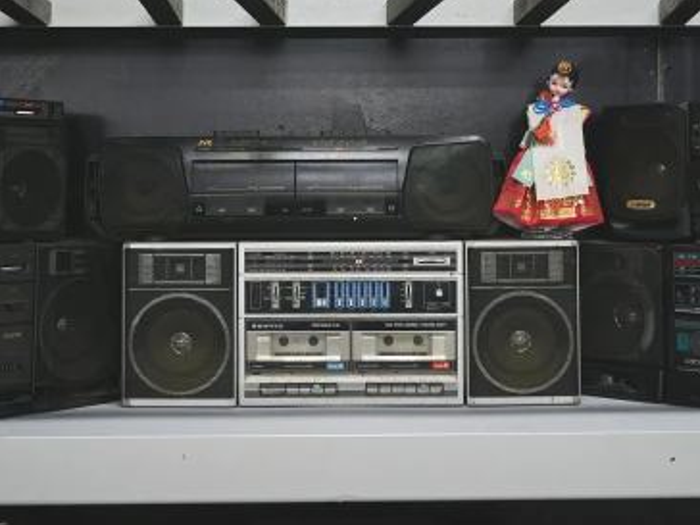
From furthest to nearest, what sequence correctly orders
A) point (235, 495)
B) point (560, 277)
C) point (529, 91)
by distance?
point (529, 91), point (560, 277), point (235, 495)

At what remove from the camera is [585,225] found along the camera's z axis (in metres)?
1.20

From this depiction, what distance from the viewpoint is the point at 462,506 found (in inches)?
51.1

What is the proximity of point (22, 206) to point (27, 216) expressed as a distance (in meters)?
0.01

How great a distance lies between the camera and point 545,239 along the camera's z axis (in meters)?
1.06

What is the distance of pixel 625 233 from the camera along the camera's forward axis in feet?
3.70

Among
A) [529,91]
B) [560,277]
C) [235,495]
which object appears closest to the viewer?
[235,495]

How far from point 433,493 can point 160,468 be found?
257 mm

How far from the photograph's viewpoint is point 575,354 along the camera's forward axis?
3.48 feet

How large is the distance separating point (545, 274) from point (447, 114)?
35 centimetres

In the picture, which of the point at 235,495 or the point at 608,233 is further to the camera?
the point at 608,233

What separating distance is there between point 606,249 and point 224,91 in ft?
2.00

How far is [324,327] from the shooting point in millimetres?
1064

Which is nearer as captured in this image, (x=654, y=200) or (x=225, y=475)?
(x=225, y=475)

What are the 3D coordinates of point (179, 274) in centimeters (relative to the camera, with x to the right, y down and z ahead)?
(-21, 1, 106)

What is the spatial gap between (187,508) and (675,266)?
78 centimetres

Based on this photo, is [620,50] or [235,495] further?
[620,50]

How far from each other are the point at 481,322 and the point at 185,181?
0.41 m

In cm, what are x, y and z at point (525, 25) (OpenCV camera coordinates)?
(26, -35, 125)

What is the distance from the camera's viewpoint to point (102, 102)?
129 centimetres

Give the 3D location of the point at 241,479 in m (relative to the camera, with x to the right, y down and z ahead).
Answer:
(-0.10, 0.20, 0.81)

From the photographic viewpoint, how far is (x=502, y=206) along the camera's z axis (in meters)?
1.22

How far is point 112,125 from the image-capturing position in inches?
50.8
